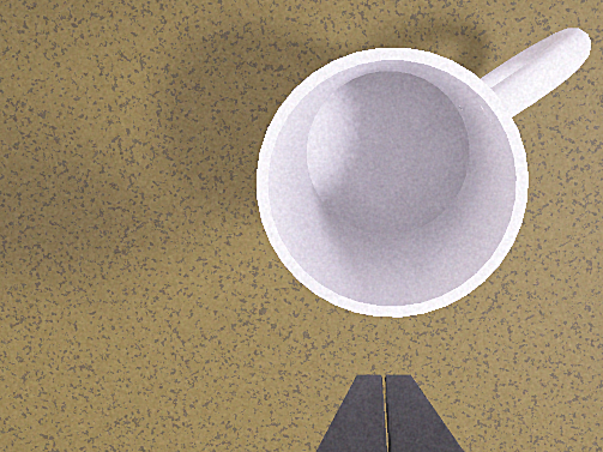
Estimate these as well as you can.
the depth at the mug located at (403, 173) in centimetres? 27.2
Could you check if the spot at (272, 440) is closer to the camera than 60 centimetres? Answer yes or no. yes
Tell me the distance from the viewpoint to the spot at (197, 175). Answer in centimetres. 28.6
